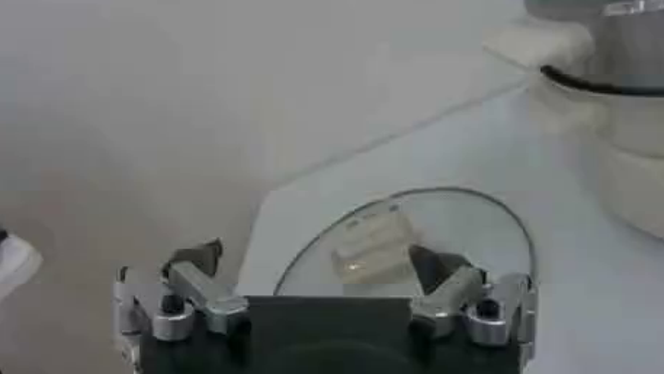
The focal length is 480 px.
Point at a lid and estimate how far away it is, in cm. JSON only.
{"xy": [456, 220], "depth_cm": 52.8}
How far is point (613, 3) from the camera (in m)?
0.282
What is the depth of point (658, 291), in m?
0.351
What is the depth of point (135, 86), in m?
0.786
